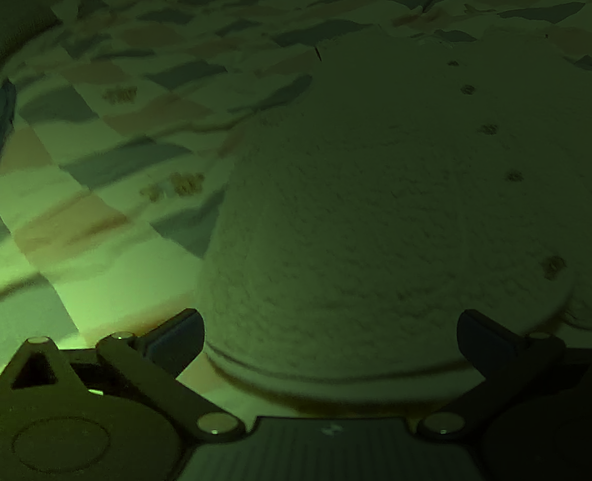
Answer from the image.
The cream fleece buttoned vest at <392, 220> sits 27.0 centimetres from the camera.
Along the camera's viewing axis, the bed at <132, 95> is 62.5 centimetres out.
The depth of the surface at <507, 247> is 22.1 centimetres.
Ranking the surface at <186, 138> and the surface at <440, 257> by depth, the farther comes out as the surface at <186, 138>.
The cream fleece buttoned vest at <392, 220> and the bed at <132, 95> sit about 56.8 centimetres from each other.
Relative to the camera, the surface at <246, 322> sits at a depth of 24.5 centimetres.
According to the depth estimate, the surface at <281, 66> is 60.0 centimetres from the camera.
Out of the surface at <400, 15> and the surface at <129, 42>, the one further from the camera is the surface at <129, 42>.
